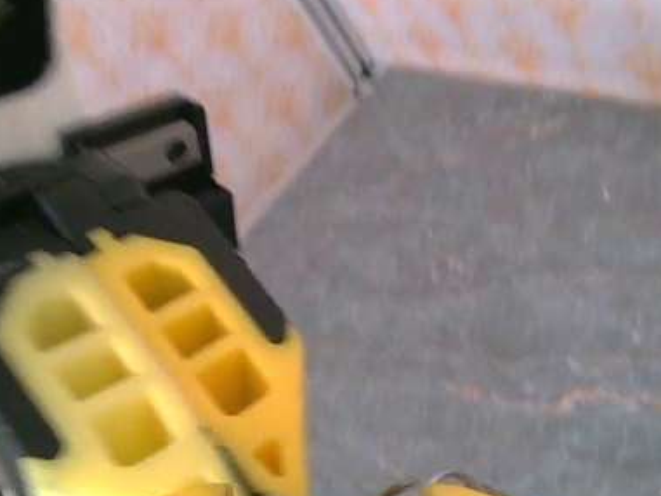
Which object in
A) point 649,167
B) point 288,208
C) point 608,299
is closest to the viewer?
point 608,299

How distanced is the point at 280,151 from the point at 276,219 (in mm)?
156

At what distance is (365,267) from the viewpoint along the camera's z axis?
0.673m

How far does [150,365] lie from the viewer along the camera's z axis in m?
0.111

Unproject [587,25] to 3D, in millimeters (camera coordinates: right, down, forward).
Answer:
(228, -198, 603)

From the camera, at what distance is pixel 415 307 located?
0.610 m

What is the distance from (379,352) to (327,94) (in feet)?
1.501

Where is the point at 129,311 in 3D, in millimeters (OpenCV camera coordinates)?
(-35, 11, 117)

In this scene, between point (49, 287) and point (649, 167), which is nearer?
point (49, 287)

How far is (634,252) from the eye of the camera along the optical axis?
1.736ft

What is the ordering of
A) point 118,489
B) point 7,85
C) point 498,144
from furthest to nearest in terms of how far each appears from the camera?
point 498,144 > point 7,85 > point 118,489

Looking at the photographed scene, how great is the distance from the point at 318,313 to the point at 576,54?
348mm

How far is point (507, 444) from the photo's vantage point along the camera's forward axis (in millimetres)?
488

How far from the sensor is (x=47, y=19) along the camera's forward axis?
0.115 meters

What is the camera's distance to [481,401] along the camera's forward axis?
0.519m

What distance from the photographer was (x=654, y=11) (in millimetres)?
540

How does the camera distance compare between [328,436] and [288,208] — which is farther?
[288,208]

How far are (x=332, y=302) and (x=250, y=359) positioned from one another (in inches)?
21.68

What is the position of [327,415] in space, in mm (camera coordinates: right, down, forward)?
(-3, 146, 589)

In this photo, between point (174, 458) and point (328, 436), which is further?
point (328, 436)

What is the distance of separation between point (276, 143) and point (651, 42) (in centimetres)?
48.8

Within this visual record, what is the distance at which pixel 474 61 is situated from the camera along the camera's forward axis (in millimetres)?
764
